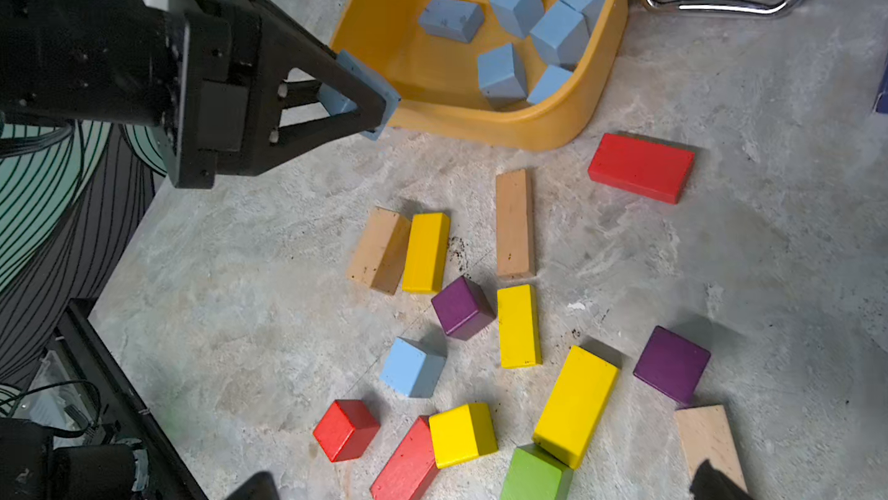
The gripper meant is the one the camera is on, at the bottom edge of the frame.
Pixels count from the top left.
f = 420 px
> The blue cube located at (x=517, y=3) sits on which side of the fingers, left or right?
For the blue cube located at (x=517, y=3), it's right.
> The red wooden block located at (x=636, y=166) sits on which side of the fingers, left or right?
For the red wooden block located at (x=636, y=166), it's right.
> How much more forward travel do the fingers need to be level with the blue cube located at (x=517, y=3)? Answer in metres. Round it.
The blue cube located at (x=517, y=3) is 0.32 metres ahead.
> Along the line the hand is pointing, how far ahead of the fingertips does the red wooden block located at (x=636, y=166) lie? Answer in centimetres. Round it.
Roughly 21 centimetres ahead of the tips.
